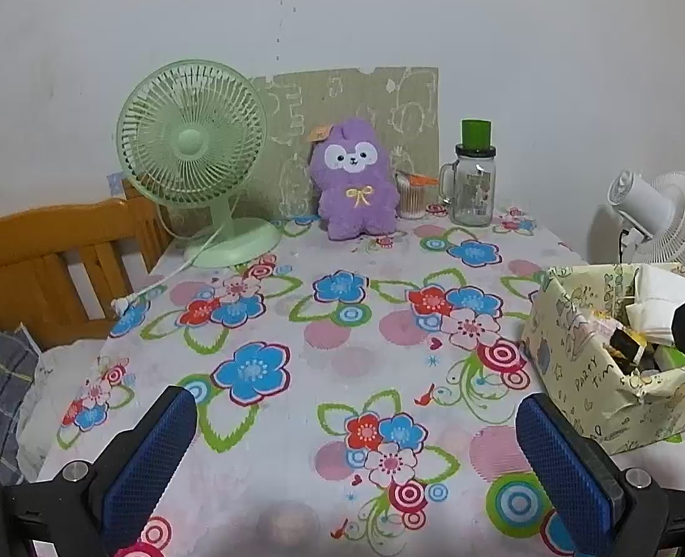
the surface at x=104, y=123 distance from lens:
62.8 centimetres.
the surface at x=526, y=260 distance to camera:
54.5 centimetres.
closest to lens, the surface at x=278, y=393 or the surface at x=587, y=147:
The surface at x=278, y=393.
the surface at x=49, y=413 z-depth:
43.4 centimetres.
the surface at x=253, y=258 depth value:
62.3 centimetres.
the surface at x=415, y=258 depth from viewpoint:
57.4 centimetres.
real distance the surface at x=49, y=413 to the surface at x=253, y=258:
42.4 centimetres.
